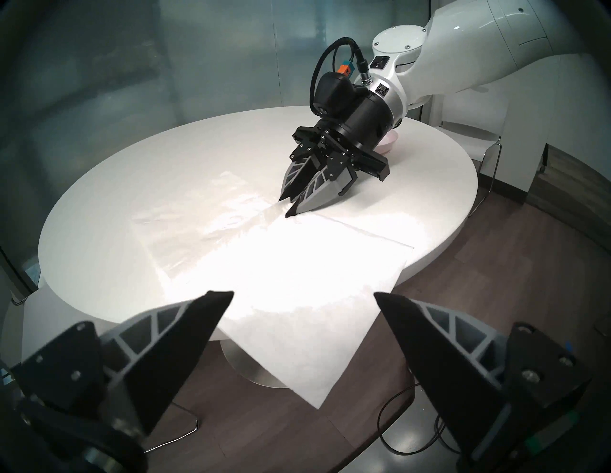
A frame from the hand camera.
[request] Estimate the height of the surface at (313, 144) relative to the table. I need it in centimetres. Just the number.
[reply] 6.1
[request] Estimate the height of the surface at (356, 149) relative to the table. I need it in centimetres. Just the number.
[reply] 6.8
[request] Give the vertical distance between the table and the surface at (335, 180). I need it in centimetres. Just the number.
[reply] 4.1
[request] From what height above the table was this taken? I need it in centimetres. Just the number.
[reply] 15.8
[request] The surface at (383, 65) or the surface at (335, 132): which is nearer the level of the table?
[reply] surface at (335, 132)
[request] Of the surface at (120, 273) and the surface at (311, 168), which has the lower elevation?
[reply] surface at (120, 273)
